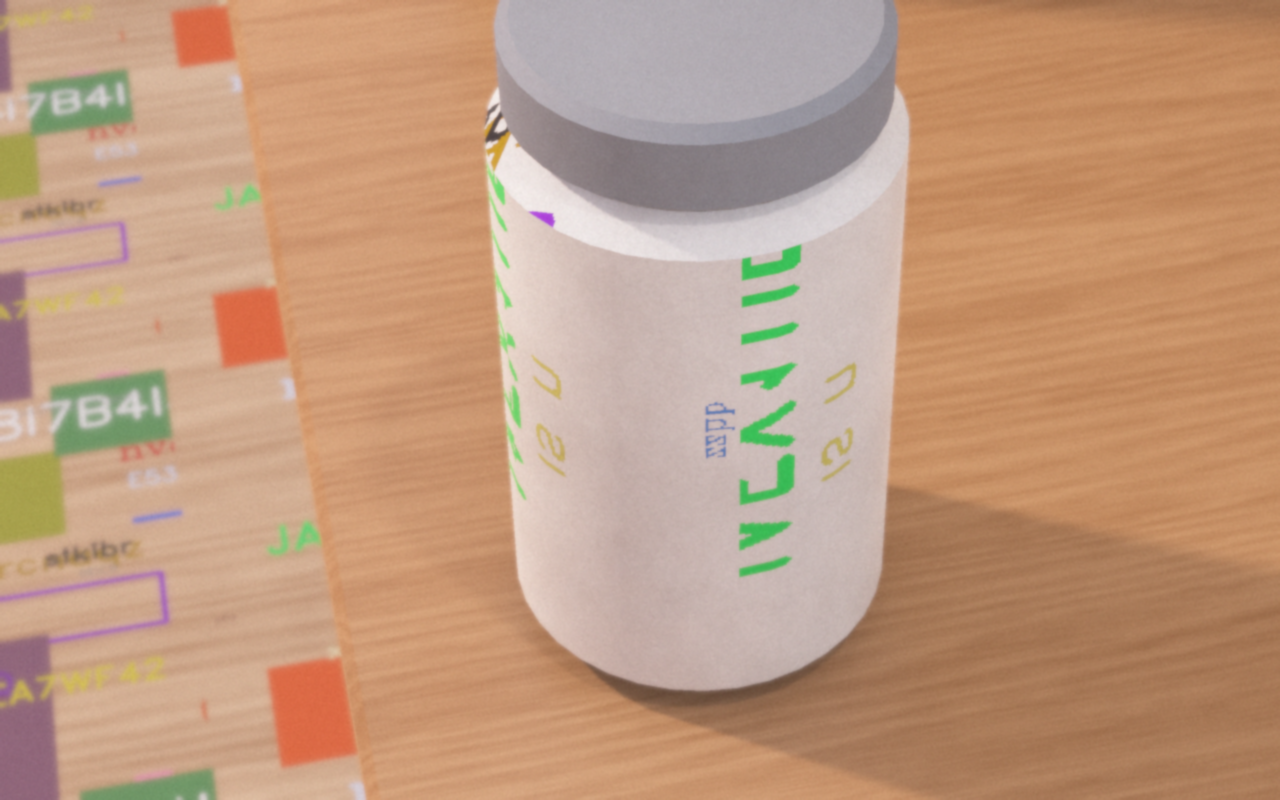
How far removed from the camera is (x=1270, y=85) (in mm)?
538

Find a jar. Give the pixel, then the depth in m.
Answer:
[698, 323], 0.361 m

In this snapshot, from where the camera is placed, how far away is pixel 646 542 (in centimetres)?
39.3

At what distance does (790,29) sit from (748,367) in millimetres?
48

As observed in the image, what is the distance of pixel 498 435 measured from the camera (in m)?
0.47

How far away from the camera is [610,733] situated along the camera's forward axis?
0.42 m

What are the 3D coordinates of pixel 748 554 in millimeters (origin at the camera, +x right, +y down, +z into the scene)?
(16, 23, 395)

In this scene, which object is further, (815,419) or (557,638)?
(557,638)

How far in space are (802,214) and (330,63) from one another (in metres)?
0.22

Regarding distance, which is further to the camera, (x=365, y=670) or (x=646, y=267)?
(x=365, y=670)

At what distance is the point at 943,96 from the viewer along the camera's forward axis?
538 mm

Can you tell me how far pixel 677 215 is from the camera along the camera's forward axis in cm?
35.4

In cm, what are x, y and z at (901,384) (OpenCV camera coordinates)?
(4.8, -0.3, 47.5)

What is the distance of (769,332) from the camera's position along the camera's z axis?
1.196 ft

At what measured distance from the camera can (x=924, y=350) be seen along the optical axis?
1.580 feet

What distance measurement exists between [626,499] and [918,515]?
3.16 inches

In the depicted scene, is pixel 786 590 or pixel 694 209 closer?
pixel 694 209

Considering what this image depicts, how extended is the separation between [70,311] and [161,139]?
0.625 feet
